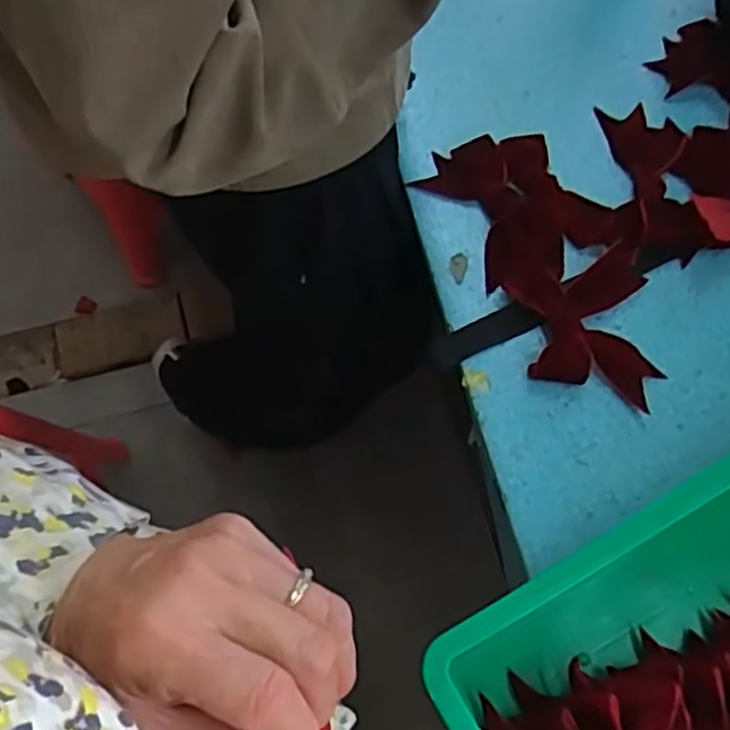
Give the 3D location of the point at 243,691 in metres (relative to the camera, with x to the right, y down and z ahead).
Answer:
(-0.034, 0.093, 0.217)

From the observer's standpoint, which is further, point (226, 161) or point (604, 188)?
point (604, 188)

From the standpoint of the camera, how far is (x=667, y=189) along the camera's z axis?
2.073 ft

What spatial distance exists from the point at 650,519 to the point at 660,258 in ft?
0.806

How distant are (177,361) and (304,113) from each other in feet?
2.602

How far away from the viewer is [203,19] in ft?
1.039

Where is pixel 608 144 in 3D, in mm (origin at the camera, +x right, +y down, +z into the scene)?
(210, -190, 658)

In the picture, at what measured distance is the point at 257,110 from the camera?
36.9cm

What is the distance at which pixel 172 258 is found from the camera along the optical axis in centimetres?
144.9

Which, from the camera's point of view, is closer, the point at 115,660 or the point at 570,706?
the point at 115,660

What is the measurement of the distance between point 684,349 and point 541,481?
15.7 centimetres

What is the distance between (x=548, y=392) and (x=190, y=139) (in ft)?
1.087

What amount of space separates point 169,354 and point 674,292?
754mm

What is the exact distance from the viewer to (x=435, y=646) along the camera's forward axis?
431 millimetres

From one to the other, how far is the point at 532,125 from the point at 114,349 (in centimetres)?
96.7

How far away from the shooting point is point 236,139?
377 mm

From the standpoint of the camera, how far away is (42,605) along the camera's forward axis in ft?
0.854

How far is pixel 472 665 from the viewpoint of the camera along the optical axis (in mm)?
491

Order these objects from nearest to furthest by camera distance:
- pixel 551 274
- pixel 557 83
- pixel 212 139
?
pixel 212 139 → pixel 551 274 → pixel 557 83

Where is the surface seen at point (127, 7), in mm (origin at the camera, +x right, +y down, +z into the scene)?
(-93, -140, 298)

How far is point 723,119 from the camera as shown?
2.193 feet

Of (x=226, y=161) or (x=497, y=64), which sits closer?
(x=226, y=161)

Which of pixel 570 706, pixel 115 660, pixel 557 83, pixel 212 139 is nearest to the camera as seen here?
pixel 115 660
